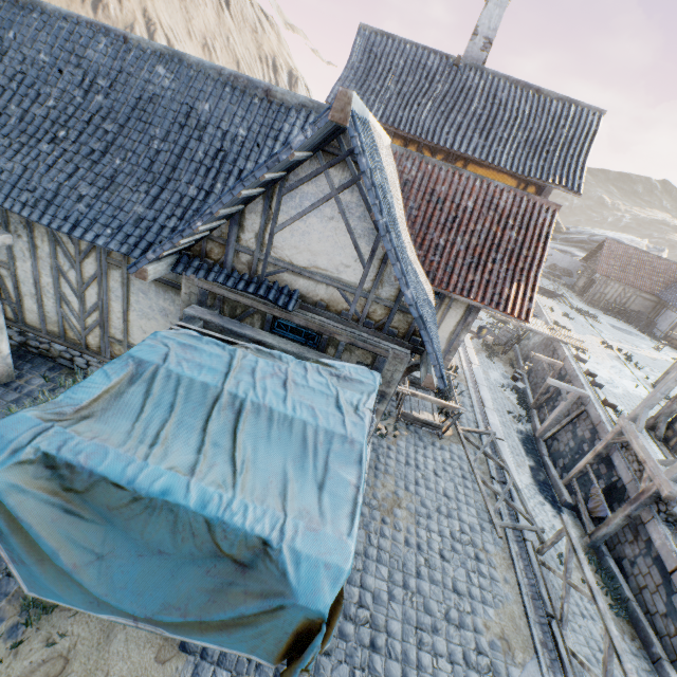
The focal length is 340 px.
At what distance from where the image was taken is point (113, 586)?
2955 mm

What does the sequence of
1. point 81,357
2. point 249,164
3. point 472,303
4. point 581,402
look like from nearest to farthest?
point 249,164 → point 81,357 → point 472,303 → point 581,402

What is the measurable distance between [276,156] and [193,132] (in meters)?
3.30

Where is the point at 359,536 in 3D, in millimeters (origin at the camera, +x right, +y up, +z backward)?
(387, -3719, -6348)

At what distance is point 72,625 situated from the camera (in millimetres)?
4242

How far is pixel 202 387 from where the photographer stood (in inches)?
158

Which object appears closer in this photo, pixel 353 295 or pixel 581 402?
pixel 353 295

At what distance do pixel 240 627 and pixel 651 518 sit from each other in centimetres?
1189

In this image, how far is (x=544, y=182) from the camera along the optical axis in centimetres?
1262

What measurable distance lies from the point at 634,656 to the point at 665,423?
6.85 meters

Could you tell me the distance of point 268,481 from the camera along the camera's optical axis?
3.33m

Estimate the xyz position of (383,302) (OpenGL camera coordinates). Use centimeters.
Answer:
(73, 59, -547)

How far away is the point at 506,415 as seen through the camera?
17.8 metres

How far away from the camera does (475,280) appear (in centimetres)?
973

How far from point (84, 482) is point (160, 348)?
1.83 metres

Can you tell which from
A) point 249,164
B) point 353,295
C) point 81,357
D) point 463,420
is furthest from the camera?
point 463,420

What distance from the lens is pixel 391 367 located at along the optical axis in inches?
225

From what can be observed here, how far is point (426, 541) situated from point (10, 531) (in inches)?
251

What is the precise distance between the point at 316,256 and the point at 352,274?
638mm

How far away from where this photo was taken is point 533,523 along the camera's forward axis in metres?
7.61

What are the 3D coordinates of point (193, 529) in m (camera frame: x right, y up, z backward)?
(-1.23, -1.61, -2.85)

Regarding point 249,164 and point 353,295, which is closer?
point 353,295

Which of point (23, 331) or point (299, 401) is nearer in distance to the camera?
point (299, 401)
